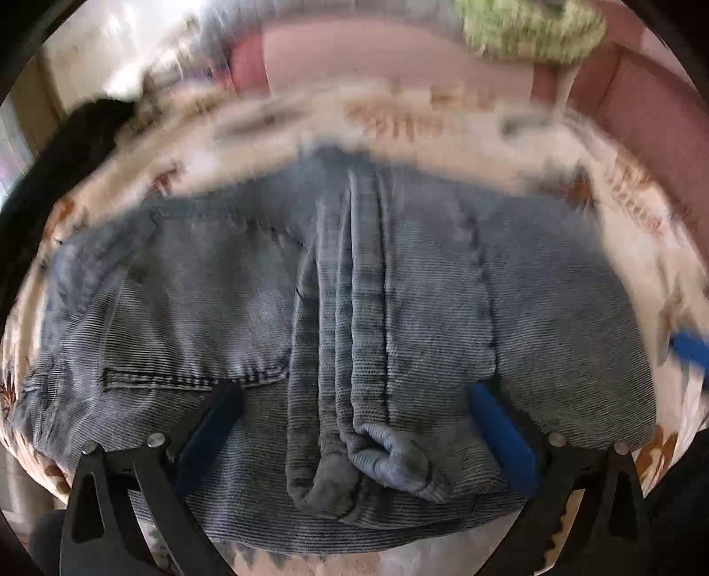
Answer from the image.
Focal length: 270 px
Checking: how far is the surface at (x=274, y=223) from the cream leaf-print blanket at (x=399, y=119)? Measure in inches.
Estimated: 9.4 inches.
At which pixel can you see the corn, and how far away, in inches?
I can't see the corn here.
